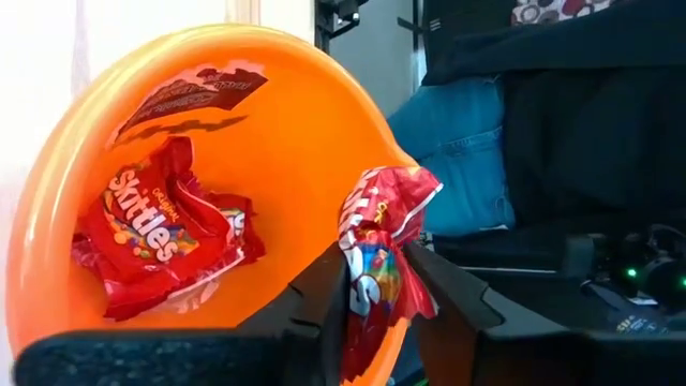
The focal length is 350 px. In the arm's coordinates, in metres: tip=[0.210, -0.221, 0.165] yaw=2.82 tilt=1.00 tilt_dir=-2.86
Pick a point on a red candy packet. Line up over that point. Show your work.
Red candy packet: pixel (377, 252)
Going straight down, the gripper lands at: (183, 253)
Error right in the image ≈ -0.014 m, after correcting for the viewing angle (in raw pixels, the point is right of the landing spot)
Error up in the image ≈ 0.002 m
Image right, in the arm's axes = (cos(yaw), sin(yaw)) = (cos(2.82), sin(2.82)) = (-0.949, 0.316)
Image up, in the arm's axes = (-sin(yaw), cos(yaw)) = (-0.316, -0.949)
Move = error right × image right + error up × image up = -0.014 × (-0.949, 0.316) + 0.002 × (-0.316, -0.949) = (0.013, -0.006) m
Target = tip + move = (0.210, -0.221) + (0.013, -0.006) = (0.223, -0.227) m
Distance to move = √(0.013² + (-0.006)²) = 0.014 m
Lined up before the move (within 0.02 m)? 0.014 < 0.02, so yes
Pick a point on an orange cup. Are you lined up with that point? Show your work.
Orange cup: pixel (289, 118)
Going straight down, the gripper lands at: (183, 253)
Error right in the image ≈ 0.021 m
Error up in the image ≈ 0.068 m
Image right, in the arm's axes = (cos(yaw), sin(yaw)) = (cos(2.82), sin(2.82)) = (-0.949, 0.316)
Image up, in the arm's axes = (-sin(yaw), cos(yaw)) = (-0.316, -0.949)
Move = error right × image right + error up × image up = 0.021 × (-0.949, 0.316) + 0.068 × (-0.316, -0.949) = (-0.041, -0.058) m
Target = tip + move = (0.210, -0.221) + (-0.041, -0.058) = (0.169, -0.279) m
Distance to move = √((-0.041)² + (-0.058)²) = 0.071 m
Lined up (within 0.02 m)? 0.071 ≥ 0.02, so no
